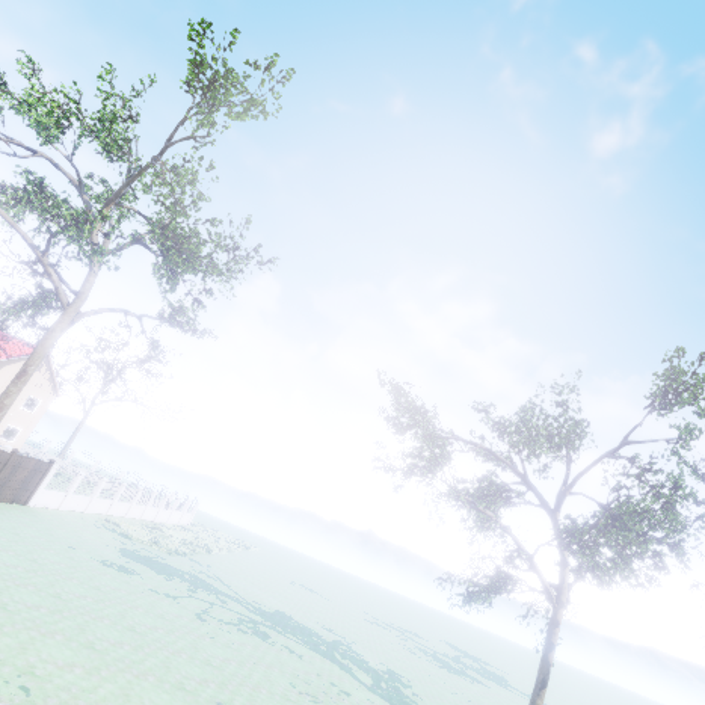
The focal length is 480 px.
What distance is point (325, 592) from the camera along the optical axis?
45.4 m

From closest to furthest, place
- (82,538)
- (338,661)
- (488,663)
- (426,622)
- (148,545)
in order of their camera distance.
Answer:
1. (338,661)
2. (82,538)
3. (148,545)
4. (488,663)
5. (426,622)

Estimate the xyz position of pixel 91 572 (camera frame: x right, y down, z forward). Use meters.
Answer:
(-9.93, 8.46, 19.87)

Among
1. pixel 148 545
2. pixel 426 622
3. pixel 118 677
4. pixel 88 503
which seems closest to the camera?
pixel 118 677

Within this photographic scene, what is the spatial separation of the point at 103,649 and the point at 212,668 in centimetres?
324

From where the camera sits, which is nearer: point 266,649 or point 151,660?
point 151,660

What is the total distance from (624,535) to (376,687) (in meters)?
11.7

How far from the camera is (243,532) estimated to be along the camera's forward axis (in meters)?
80.3

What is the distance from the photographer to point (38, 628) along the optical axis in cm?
1292

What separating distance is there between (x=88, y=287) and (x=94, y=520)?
1713cm

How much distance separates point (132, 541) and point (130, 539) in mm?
463

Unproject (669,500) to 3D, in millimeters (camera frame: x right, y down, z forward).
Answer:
(10680, 4938, 15544)

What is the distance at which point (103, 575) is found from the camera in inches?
793

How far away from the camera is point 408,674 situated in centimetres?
2538

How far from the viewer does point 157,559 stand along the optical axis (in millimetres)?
28209

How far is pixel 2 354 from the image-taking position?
4353cm

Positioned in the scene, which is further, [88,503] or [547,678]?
[88,503]

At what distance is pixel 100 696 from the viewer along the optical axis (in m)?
10.7

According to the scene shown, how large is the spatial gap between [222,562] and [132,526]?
717 cm

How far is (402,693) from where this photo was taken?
21.0 metres

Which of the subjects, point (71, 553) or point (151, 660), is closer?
point (151, 660)

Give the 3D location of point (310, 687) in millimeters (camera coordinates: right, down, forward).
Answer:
(-1282, 11041, 16556)

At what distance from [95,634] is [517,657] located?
58.5 m
